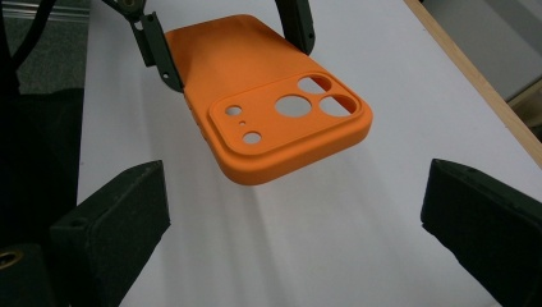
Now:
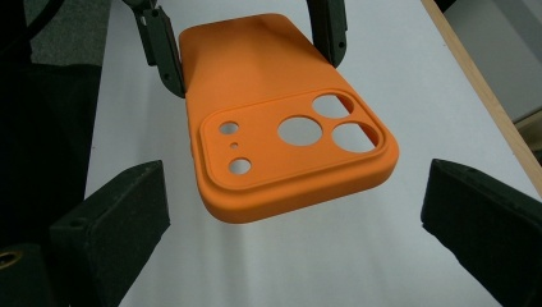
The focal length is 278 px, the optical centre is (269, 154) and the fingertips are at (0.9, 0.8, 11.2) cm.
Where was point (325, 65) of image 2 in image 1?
[300, 54]
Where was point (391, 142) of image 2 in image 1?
[366, 107]
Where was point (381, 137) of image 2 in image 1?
[358, 104]
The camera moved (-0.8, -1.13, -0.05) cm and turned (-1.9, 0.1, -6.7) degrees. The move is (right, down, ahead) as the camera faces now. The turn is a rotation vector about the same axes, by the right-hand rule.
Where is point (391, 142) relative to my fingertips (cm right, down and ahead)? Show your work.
Same point in image 1: (366, 107)
Lens distortion: small
Corrected for the turn = (366, 107) rotated by (1.9, -0.1, 6.7) degrees = (371, 109)
Shift in y = 109 - 142 = -33 px
Pixels from centre = 109 - 154 = -45 px
Depth = (focal length × move down - pixels from centre × move ahead) / shift = (278 × (-1.13) - (-45) × (-0.05)) / (-33) = (-314.14 - 2.25) / (-33) = -316.39 / (-33) = 9.6 cm
Right of the camera = (x - centre x) × depth / focal length = (391 - 269) × 9.6 / 278 = 4.2 cm
Down from the camera = (y - centre y) × depth / focal length = (142 - 154) × 9.6 / 278 = -0.4 cm
From the fingertips = (right, down, depth) - fingertips = (4.2, -0.4, 9.6) - (0.9, 0.8, 11.2) = (3.3, -1.2, -1.6) cm
Between the fingers? maybe
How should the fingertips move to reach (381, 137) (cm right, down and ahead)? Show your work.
Same point in image 1: (358, 104)
Lens distortion: small
Corrected for the turn = (358, 104) rotated by (1.9, -0.1, 6.7) degrees = (364, 105)
Shift in y = 105 - 137 = -32 px
Pixels from centre = 105 - 154 = -49 px
Depth = (focal length × move down - pixels from centre × move ahead) / shift = (278 × (-1.13) - (-49) × (-0.05)) / (-32) = (-314.14 - 2.45) / (-32) = -316.59 / (-32) = 9.9 cm
Right of the camera = (x - centre x) × depth / focal length = (381 - 269) × 9.9 / 278 = 4.0 cm
Down from the camera = (y - centre y) × depth / focal length = (137 - 154) × 9.9 / 278 = -0.6 cm
From the fingertips = (right, down, depth) - fingertips = (4.0, -0.6, 9.9) - (0.9, 0.8, 11.2) = (3.1, -1.4, -1.3) cm
Between the fingers? maybe
